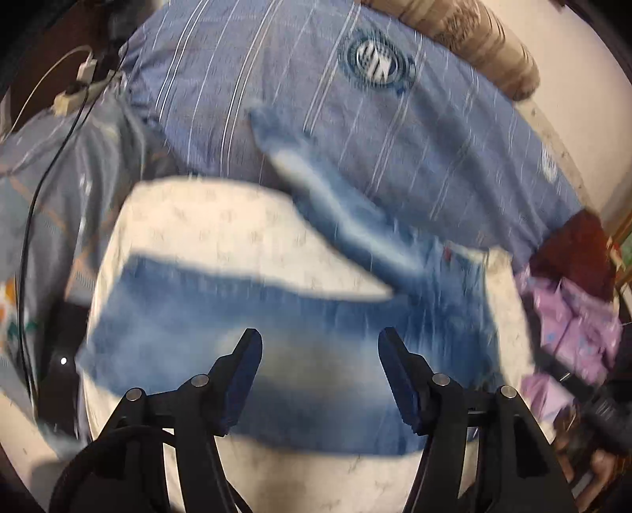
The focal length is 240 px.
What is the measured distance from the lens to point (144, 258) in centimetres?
19.5

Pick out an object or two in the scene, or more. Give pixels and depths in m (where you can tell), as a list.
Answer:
- dark red cloth [573,249]
- cream patterned cloth [205,221]: 0.250 m
- blue striped blanket [316,99]: 0.286 m
- round emblem [373,59]
- beige bolster [474,43]

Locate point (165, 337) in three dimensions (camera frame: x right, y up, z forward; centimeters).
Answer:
(-12.4, -5.7, 16.2)

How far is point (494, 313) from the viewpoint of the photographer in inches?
14.39

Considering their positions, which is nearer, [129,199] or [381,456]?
[381,456]

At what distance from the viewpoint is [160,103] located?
249 millimetres

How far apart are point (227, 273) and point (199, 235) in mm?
58

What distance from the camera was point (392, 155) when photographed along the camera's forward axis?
33.6cm

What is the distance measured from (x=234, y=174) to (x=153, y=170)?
0.146m

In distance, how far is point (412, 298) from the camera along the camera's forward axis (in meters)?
0.290

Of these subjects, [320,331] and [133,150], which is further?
[133,150]

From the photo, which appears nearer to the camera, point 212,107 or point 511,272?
point 212,107

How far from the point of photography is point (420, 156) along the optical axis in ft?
1.112

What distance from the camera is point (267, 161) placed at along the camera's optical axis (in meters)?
0.324

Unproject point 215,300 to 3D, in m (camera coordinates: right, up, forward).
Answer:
(-0.091, -0.029, 0.200)

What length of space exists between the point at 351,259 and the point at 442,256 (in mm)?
146

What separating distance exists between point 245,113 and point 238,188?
11.6 centimetres

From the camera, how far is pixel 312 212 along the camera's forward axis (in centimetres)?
26.4
